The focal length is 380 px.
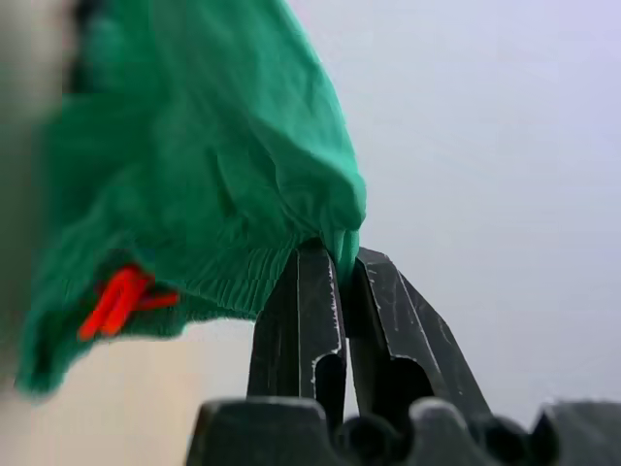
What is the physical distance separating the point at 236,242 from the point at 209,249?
1.3cm

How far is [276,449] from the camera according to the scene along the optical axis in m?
0.045

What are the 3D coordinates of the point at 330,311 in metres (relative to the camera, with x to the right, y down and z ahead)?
(0.004, 0.014, 0.065)

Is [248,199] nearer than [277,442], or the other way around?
[277,442]

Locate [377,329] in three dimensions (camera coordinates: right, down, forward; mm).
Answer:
(12, 16, 64)

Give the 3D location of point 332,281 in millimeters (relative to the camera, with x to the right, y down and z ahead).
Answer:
(5, 9, 71)

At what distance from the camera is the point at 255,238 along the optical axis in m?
0.116

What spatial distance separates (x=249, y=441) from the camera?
0.045 m

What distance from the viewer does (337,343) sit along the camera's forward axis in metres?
0.060

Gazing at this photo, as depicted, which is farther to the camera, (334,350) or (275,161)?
(275,161)

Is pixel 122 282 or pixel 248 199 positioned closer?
pixel 248 199

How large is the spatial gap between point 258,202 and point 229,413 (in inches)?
2.72

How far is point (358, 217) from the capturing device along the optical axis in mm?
80

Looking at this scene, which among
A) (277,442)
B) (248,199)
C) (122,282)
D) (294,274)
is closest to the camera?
(277,442)

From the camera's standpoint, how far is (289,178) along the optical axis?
8.4 centimetres

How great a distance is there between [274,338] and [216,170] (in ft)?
0.223

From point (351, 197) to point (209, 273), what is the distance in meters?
0.071

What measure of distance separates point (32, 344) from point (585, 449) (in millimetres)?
187

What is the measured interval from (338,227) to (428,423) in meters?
0.041

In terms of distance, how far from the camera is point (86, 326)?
0.498 ft

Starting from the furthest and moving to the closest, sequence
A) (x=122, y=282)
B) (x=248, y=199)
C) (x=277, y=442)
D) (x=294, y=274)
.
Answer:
(x=122, y=282) → (x=248, y=199) → (x=294, y=274) → (x=277, y=442)

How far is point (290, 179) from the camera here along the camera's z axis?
0.273 ft

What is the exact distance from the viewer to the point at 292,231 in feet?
0.333
